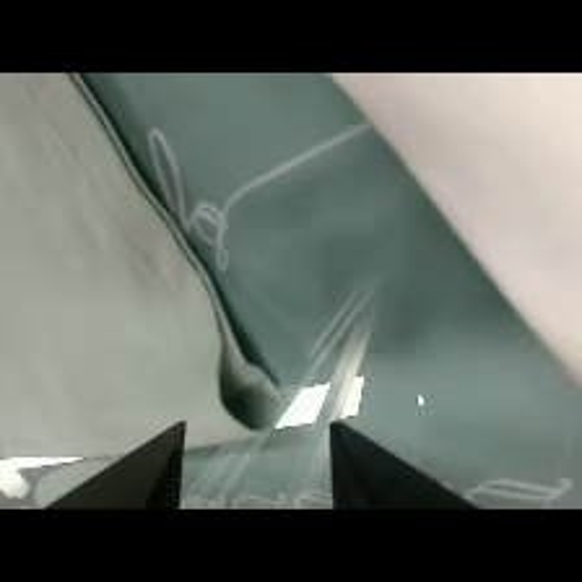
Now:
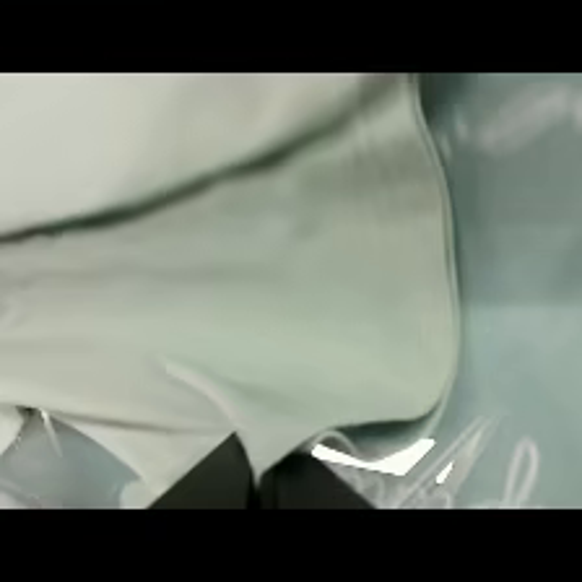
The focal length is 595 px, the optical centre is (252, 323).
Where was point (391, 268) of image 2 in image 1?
out of view
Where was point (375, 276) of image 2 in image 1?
out of view
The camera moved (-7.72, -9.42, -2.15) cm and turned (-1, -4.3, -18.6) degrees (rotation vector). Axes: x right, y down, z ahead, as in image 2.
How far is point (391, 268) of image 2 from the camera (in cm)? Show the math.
Same point in image 1: out of view, so can't triangulate
Estimated depth ≈ 20.1 cm
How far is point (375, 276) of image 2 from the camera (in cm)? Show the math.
Same point in image 1: out of view, so can't triangulate
Estimated depth ≈ 20.4 cm
